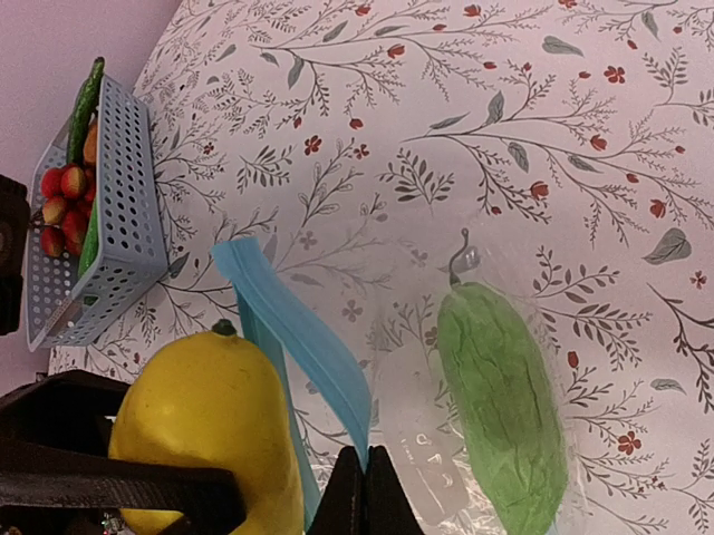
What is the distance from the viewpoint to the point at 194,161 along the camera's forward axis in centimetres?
35.2

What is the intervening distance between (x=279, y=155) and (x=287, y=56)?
0.381 feet

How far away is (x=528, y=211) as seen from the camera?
0.697ft

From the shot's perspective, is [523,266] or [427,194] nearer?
[523,266]

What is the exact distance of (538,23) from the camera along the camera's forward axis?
22.9 cm

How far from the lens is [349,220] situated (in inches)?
10.32

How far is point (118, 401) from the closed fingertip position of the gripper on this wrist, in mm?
98

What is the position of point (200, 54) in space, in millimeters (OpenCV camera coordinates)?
(-202, -270, 405)

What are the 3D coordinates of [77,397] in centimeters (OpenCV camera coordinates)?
(-11.0, 5.1, 11.4)

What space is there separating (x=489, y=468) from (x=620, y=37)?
12.18 inches

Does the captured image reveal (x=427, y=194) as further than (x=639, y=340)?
Yes

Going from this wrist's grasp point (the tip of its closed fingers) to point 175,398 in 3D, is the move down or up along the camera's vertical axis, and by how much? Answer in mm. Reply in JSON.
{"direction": "up", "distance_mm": 19}

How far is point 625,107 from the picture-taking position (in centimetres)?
19.3

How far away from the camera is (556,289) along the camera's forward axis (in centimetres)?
19.7

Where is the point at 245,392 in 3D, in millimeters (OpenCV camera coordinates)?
(-29, 33, 91)

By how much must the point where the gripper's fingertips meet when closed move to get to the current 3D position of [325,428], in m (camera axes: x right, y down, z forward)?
(-0.024, 0.057, 0.146)

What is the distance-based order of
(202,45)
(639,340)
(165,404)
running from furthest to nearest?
(202,45) → (639,340) → (165,404)

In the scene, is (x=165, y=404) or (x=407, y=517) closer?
(x=407, y=517)

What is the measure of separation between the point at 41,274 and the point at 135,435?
0.444 metres

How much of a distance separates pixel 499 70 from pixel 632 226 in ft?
0.464

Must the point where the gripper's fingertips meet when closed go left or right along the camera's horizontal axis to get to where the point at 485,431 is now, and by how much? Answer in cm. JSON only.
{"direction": "right", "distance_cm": 7.2}

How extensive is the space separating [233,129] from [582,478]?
0.391 metres

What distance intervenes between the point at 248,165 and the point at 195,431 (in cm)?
27.4

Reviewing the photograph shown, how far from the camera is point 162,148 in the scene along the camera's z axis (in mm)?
386

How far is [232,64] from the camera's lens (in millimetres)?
366

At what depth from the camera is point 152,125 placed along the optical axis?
0.411 metres

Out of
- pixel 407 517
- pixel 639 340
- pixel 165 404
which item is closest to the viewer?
pixel 407 517
